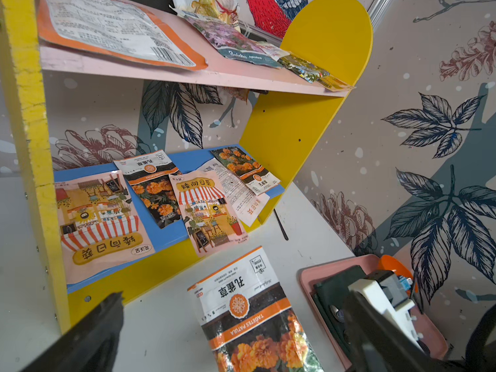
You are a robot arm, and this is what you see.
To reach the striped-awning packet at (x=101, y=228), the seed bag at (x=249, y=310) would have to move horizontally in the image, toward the left.
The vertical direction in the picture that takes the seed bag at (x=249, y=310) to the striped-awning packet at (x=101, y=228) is up.
